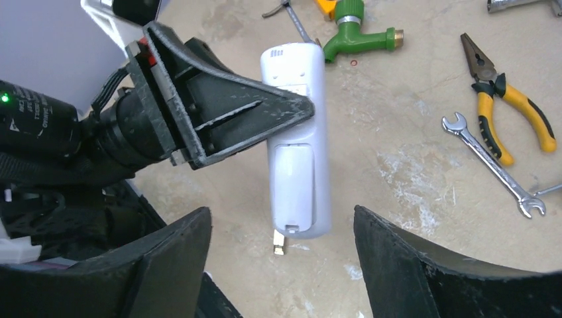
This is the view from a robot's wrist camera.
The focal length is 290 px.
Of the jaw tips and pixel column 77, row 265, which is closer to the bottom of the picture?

pixel column 77, row 265

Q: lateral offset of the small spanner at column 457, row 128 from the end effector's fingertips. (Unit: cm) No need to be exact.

20 cm to the right

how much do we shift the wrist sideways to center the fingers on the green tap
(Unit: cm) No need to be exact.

9 cm to the right

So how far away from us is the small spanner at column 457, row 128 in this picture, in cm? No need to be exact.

32 cm

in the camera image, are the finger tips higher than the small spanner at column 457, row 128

no

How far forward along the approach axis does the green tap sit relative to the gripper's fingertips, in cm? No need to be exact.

29 cm

